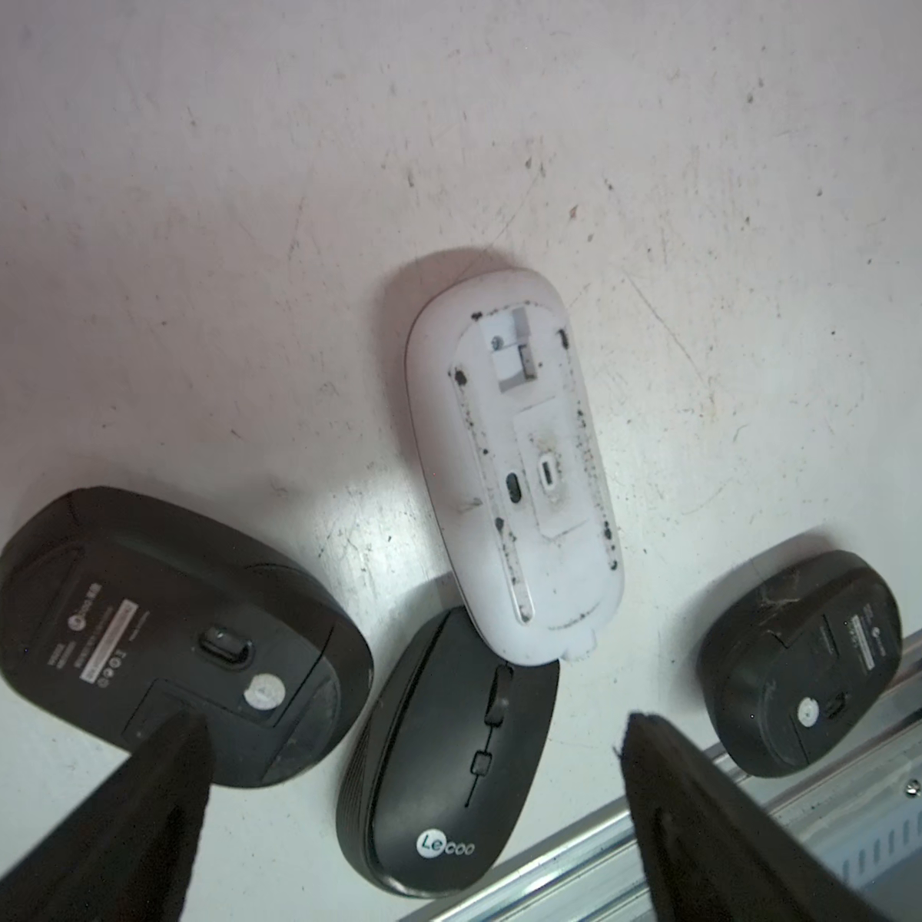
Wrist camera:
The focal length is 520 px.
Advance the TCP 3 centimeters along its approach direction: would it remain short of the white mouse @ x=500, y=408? Yes
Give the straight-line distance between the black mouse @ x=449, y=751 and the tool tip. Approximately 8.3 centimeters
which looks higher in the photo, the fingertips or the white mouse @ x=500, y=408 The white mouse @ x=500, y=408
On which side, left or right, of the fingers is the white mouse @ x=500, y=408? Right
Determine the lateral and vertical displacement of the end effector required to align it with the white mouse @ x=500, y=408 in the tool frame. Right by 2.4 centimeters; up by 3.5 centimeters
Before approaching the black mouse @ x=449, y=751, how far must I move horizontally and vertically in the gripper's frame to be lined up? Right by 1.1 centimeters; down by 6.8 centimeters
